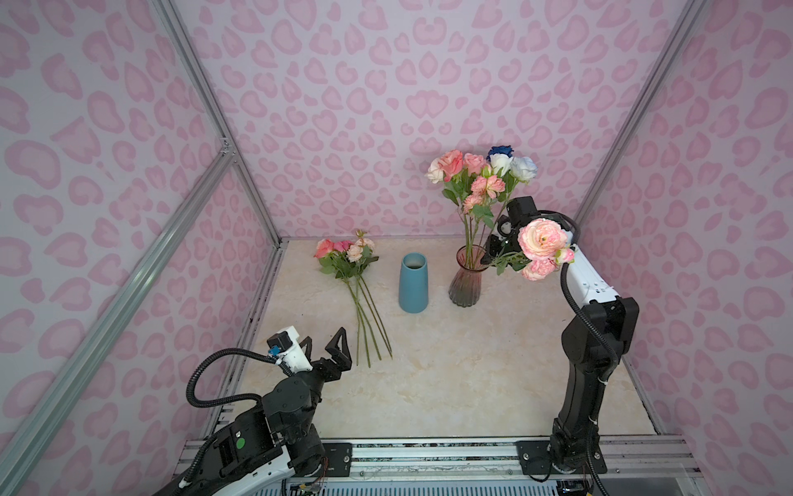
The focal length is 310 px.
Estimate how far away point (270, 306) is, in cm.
104.5
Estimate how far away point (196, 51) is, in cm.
77.9
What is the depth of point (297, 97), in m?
0.867
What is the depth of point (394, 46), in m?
0.789
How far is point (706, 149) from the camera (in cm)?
71.1
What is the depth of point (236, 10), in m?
0.724
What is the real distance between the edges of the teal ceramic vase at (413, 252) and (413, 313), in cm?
23.1
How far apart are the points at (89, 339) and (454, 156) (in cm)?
81.3
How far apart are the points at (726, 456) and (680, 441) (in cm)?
11.2
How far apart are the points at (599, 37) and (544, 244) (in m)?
0.623
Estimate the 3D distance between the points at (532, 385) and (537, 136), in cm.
74.4
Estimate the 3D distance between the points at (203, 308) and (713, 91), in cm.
136.2
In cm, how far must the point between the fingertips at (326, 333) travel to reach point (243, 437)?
24.2
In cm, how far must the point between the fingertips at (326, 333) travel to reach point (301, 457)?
25.0
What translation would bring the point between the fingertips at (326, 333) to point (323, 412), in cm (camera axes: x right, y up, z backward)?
-4.4, -24.2, -14.1
